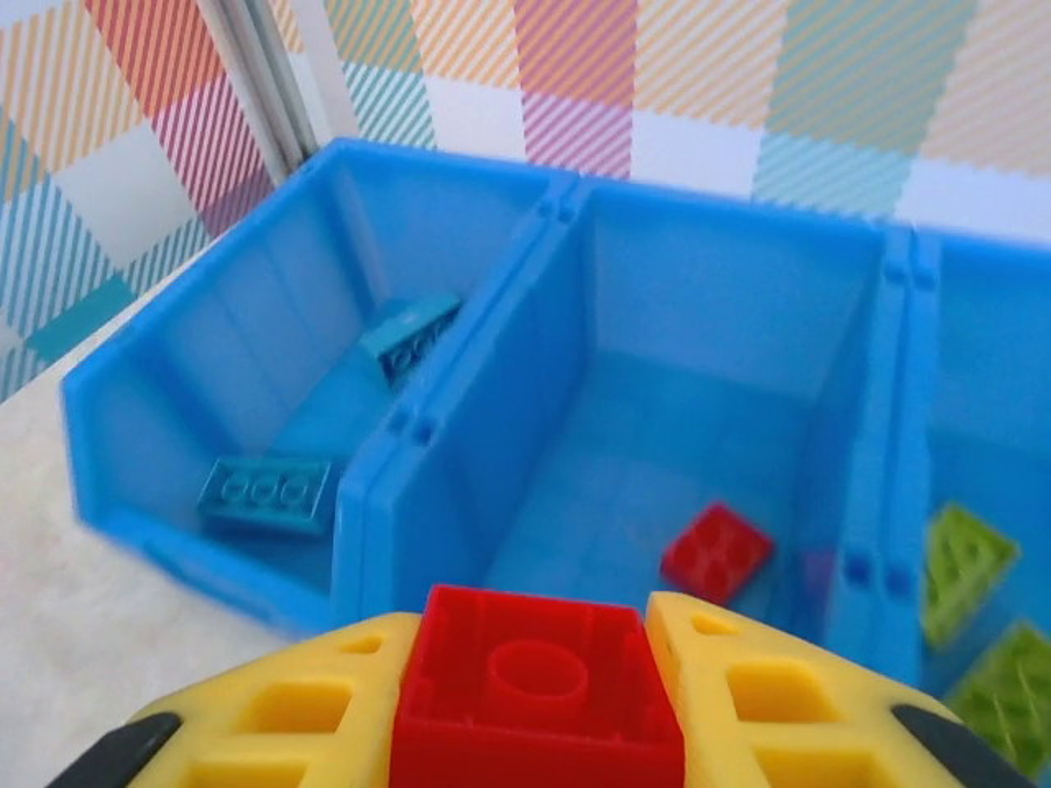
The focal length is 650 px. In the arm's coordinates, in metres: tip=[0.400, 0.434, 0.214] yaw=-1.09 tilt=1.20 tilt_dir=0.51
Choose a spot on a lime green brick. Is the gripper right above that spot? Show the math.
Lime green brick: pixel (972, 557)
Where the gripper would land: below the image
Gap right in the image ~ 0.177 m
Gap up in the image ~ 0.095 m
Image right, in the arm's axes = (cos(yaw), sin(yaw)) = (cos(-1.09), sin(-1.09)) = (0.462, -0.887)
Image up, in the arm's axes = (-sin(yaw), cos(yaw)) = (0.887, 0.462)
Move = gap right * image right + gap up * image up = 0.177 * (0.462, -0.887) + 0.095 * (0.887, 0.462) = (0.166, -0.113) m
New position = tip + move = (0.400, 0.434) + (0.166, -0.113) = (0.566, 0.321) m
Length of the move = sqrt(0.166**2 + (-0.113)**2) = 0.201 m
Lined up (within 0.02 m)? 0.201 >= 0.02, so no
